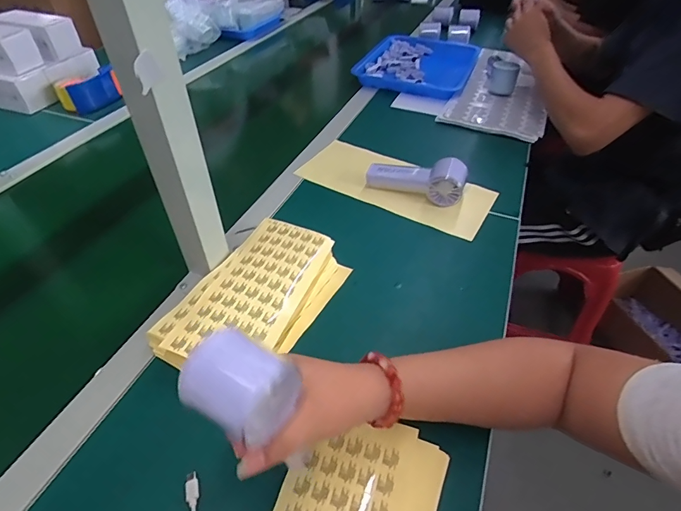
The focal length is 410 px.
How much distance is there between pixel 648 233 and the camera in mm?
884

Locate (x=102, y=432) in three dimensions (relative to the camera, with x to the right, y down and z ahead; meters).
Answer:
(-0.218, 0.163, 0.372)

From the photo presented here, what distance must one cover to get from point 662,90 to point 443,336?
56.9cm

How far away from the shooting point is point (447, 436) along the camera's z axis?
1.225 ft

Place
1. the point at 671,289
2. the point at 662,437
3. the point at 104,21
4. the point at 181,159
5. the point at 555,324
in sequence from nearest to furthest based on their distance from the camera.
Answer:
1. the point at 662,437
2. the point at 104,21
3. the point at 181,159
4. the point at 671,289
5. the point at 555,324

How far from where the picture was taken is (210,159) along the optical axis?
2514 millimetres

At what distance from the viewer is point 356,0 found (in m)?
1.829

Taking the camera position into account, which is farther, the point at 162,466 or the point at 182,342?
the point at 182,342

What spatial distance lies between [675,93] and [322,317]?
0.694m

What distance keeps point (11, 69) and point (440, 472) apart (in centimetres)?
103.2

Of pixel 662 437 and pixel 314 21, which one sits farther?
pixel 314 21

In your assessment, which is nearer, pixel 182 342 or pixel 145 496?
pixel 145 496

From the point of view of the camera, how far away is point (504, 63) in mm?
930

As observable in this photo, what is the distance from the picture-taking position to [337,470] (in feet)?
1.164

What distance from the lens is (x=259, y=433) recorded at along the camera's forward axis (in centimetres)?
25.2

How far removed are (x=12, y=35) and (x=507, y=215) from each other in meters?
0.987

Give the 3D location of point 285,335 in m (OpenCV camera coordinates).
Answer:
(-0.062, 0.091, 0.463)

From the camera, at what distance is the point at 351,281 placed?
524mm

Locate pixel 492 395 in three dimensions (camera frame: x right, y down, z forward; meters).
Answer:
(0.130, 0.120, 0.346)

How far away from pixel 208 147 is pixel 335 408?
236.0 centimetres

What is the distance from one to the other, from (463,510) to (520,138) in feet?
2.198

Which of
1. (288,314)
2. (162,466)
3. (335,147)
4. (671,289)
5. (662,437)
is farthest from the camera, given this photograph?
(671,289)

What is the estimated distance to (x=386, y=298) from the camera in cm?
51.7
